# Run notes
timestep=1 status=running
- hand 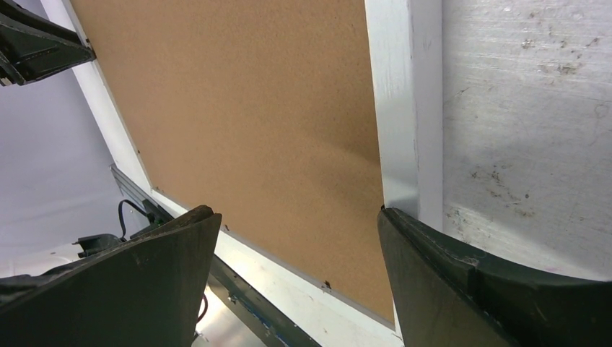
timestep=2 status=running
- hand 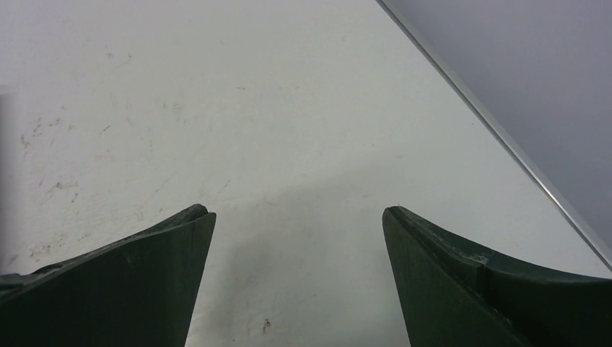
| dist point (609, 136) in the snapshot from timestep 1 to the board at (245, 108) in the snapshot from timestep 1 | 18.1 centimeters |
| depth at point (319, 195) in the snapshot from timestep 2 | 21.7 centimeters |
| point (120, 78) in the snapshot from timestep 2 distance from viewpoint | 26.1 centimeters |
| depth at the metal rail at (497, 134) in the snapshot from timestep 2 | 27.6 centimeters |
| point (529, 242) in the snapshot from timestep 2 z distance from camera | 21.2 centimeters |
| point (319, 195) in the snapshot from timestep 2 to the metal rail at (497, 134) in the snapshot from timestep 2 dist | 17.9 centimeters |
